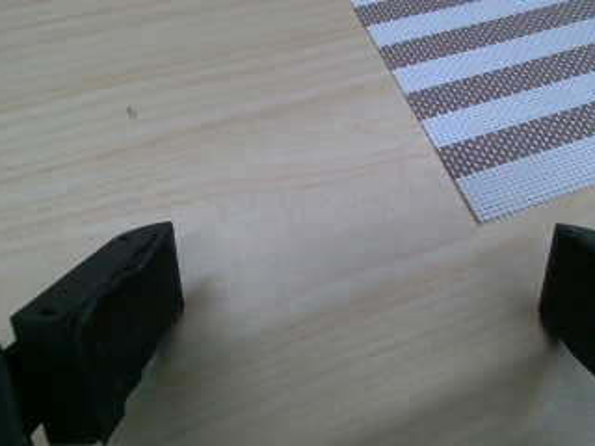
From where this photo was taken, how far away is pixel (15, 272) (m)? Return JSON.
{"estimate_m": 0.108}

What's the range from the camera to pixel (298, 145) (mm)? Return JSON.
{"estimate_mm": 121}

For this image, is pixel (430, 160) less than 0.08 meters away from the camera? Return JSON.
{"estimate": false}

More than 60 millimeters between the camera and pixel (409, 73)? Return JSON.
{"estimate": true}

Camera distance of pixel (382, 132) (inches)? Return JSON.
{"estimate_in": 4.8}

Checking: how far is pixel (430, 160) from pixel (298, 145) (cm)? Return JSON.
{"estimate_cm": 3.9}

